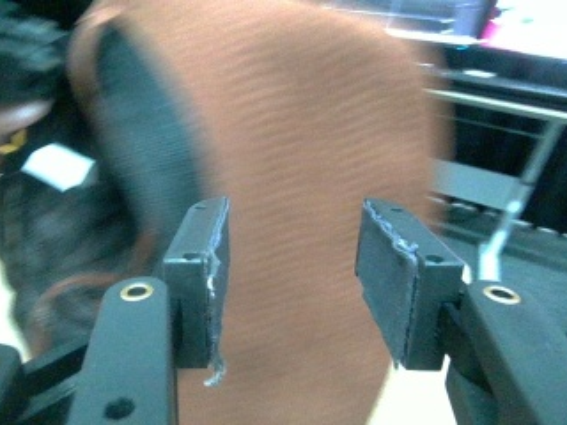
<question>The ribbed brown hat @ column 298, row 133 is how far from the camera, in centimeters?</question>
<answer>16.0cm</answer>
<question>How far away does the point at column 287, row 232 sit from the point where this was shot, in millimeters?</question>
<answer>166mm</answer>
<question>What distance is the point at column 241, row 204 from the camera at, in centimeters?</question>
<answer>16.1cm</answer>
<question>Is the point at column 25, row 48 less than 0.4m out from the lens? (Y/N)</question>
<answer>Y</answer>
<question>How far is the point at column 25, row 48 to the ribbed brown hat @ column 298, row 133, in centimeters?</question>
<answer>14.1cm</answer>
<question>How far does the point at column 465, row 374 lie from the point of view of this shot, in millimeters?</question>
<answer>71mm</answer>
